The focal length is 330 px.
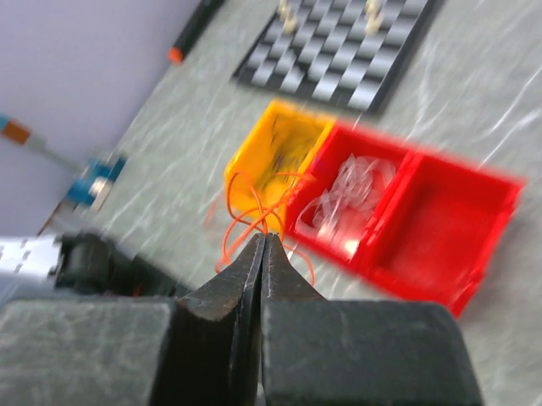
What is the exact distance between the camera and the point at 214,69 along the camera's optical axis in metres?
0.742

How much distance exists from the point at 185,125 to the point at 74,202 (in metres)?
0.305

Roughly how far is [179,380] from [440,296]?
0.441 metres

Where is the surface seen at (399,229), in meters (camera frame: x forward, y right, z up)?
(0.462, 0.169, -0.039)

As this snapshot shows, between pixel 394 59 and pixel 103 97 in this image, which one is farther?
pixel 103 97

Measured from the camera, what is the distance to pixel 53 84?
0.650 meters

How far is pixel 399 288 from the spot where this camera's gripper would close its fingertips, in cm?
30.2

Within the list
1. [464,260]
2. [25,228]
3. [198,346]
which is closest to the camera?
[198,346]

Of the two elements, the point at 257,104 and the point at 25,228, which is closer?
the point at 257,104

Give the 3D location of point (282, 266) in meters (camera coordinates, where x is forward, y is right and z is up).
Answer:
(0.105, 0.001, -0.020)

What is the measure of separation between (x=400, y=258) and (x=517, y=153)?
21.6 centimetres

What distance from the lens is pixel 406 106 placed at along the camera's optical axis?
1.759 feet

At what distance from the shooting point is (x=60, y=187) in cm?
73.3

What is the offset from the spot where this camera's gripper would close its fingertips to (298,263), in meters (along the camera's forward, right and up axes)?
(0.348, 0.036, -0.074)

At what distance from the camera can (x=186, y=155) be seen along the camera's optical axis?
2.196 ft

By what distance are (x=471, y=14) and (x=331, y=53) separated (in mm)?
241

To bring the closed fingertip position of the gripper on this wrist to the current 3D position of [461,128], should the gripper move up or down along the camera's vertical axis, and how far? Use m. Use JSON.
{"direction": "up", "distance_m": 0.127}

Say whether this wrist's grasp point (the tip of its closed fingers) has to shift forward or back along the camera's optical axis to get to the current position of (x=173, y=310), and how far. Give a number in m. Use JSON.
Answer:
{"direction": "back", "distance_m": 0.115}

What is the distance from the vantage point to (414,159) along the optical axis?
0.413 meters

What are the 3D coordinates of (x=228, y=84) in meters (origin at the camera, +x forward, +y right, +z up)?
(0.708, -0.106, 0.250)

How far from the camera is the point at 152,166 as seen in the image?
0.692m

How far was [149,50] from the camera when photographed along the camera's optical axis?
786mm

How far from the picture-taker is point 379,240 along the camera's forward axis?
0.404 meters

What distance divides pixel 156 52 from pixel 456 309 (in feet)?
2.679

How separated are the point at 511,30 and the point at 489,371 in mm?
506

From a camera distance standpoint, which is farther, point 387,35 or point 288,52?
point 288,52

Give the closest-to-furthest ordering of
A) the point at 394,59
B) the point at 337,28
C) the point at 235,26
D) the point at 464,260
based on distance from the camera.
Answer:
the point at 464,260 < the point at 394,59 < the point at 337,28 < the point at 235,26
